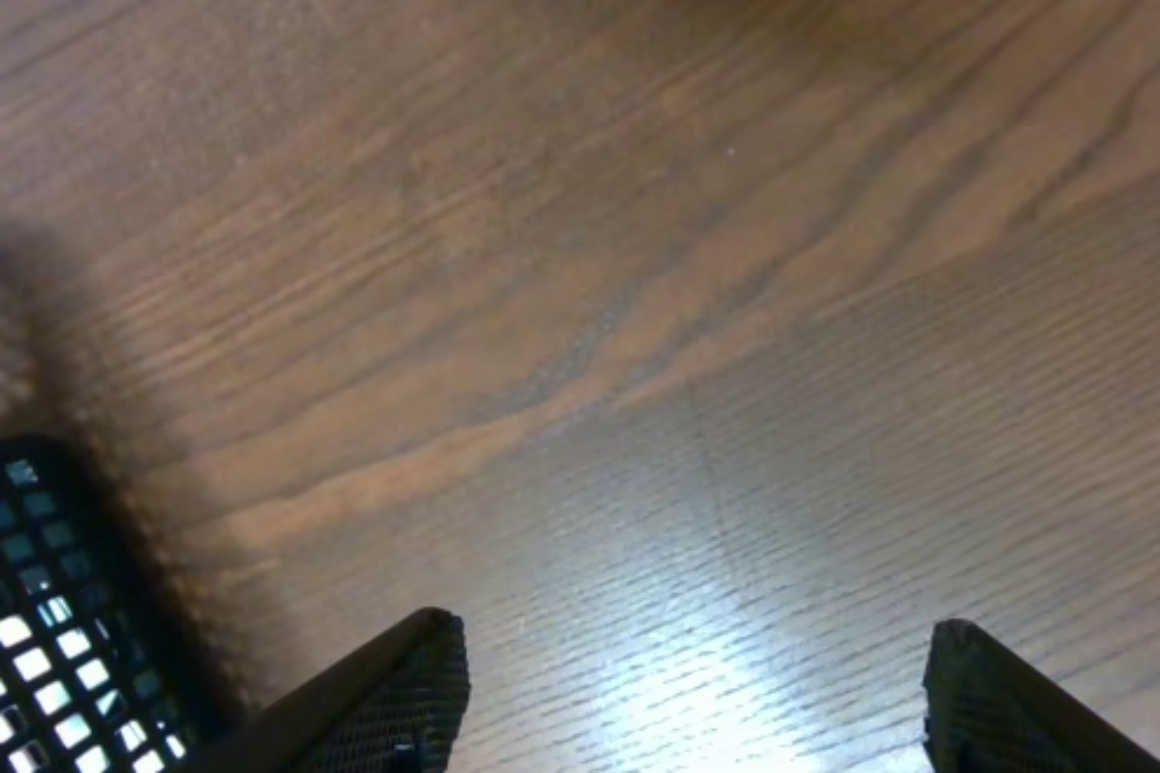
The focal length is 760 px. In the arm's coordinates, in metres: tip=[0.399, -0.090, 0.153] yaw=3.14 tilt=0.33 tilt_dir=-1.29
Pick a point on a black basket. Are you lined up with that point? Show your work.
Black basket: pixel (85, 706)
Where the gripper would land: (740, 445)
Offset right in the picture ~ -0.209 m
Offset up in the picture ~ -0.082 m
Picture right, in the arm's axes = (cos(yaw), sin(yaw)) = (cos(3.14), sin(3.14)) = (-1.000, 0.002)
Picture up, in the arm's axes = (-sin(yaw), cos(yaw)) = (-0.002, -1.000)
Move = offset right * picture right + offset up * picture up = -0.209 * (-1.000, 0.002) + (-0.082) * (-0.002, -1.000) = (0.209, 0.082) m
Target = tip + move = (0.399, -0.090) + (0.209, 0.082) = (0.608, -0.008) m
Length of the move = sqrt(0.209**2 + 0.082**2) = 0.225 m
Lined up (within 0.02 m)? 0.225 >= 0.02, so no
